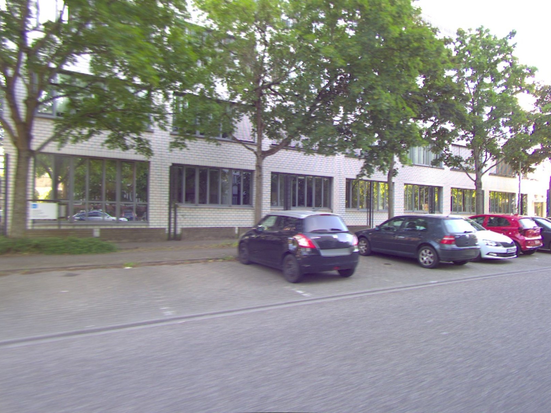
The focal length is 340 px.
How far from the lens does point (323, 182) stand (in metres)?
23.5

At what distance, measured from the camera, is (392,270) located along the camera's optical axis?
870 cm

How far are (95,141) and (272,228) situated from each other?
11.4 m

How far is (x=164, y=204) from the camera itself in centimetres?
1685

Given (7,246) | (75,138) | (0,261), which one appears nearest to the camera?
(0,261)

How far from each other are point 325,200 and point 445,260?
43.2 feet

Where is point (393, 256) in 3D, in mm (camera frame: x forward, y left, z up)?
(11192, -3900, -1582)

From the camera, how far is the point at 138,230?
43.9ft

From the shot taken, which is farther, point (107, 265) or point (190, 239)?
point (190, 239)

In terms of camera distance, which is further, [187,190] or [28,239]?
[187,190]

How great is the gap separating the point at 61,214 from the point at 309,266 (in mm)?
12826

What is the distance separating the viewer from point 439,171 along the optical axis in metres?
27.4

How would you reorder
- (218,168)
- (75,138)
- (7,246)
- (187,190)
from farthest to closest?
(187,190) → (218,168) → (75,138) → (7,246)

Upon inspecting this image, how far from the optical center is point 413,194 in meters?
30.2

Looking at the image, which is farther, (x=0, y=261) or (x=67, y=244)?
(x=67, y=244)

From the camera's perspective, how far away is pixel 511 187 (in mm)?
32800

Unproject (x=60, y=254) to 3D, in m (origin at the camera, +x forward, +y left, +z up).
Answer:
(9.07, 5.70, -1.23)

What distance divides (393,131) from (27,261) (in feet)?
34.4

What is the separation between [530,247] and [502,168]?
23.6 meters

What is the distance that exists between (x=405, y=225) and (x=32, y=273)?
9.76 metres

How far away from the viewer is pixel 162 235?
13800 millimetres

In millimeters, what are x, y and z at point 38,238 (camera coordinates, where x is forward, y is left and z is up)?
(9514, 6603, -861)

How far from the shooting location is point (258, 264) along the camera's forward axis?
8.89m
